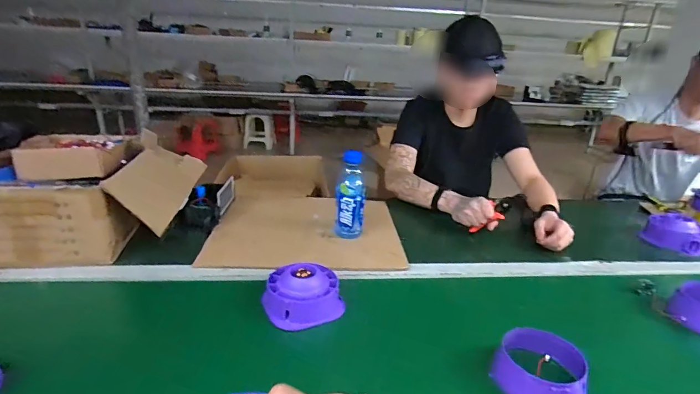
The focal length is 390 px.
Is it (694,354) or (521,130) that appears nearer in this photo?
(694,354)

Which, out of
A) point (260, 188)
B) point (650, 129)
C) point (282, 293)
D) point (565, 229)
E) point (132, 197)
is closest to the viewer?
point (282, 293)

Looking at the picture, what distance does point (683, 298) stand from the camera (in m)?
0.728

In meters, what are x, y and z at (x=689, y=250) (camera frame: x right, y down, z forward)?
(0.867, 0.138, 0.988)

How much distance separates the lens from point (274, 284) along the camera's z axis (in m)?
0.694

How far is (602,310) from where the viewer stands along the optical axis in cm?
84.2

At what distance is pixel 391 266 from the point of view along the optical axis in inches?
33.01

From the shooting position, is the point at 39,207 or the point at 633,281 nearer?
the point at 39,207

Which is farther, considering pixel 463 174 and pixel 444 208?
pixel 463 174

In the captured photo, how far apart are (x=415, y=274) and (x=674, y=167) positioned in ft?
4.435

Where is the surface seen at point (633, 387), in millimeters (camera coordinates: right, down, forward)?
(603, 404, 823)

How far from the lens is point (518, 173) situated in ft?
4.085

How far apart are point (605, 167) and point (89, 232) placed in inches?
72.61

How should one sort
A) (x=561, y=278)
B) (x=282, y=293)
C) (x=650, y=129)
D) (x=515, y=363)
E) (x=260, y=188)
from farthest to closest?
(x=260, y=188) > (x=650, y=129) > (x=561, y=278) > (x=282, y=293) > (x=515, y=363)

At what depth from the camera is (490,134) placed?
138.8cm

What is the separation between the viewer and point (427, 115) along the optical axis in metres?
1.410

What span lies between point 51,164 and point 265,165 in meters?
0.938

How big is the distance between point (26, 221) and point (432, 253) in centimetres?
93.4

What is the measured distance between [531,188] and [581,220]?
22.4 centimetres

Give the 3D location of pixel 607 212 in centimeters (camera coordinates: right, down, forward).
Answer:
(82.2, 5.0, 123.5)

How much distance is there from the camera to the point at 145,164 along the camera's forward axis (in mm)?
894

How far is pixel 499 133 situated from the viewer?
4.520 feet

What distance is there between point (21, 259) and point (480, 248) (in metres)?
1.051
